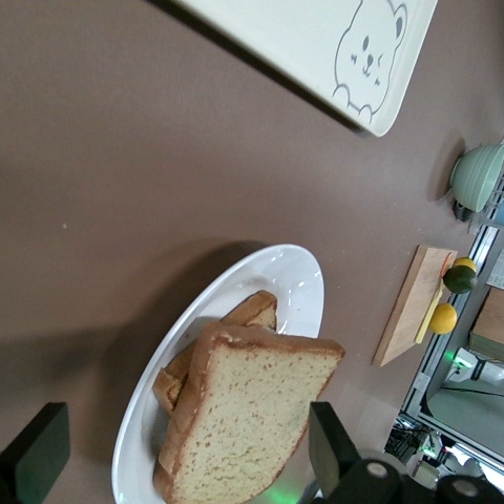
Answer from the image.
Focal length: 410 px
> Can you tell me how I should move the hand, sideways, vertically and forward or back, to get to the cream bear tray at pixel (351, 51)?
Options: left 11.3 cm; down 20.5 cm; forward 16.1 cm | right 11.3 cm; up 20.5 cm; forward 16.1 cm | left 11.3 cm; up 20.5 cm; forward 16.1 cm | right 11.3 cm; down 20.5 cm; forward 16.1 cm
right 11.3 cm; up 20.5 cm; forward 16.1 cm
> What is the projected distance from the fingertips to the white plate at pixel (286, 270) along the approach direction?
Options: 8.1 cm | 24.1 cm | 14.0 cm | 41.6 cm
14.0 cm
> Before approaching the white plate at pixel (286, 270), how far must I move horizontally and vertically to be lined up?
Options: right 6.2 cm; down 4.0 cm | left 6.2 cm; up 4.0 cm | left 6.2 cm; down 4.0 cm | right 6.2 cm; up 4.0 cm
right 6.2 cm; up 4.0 cm
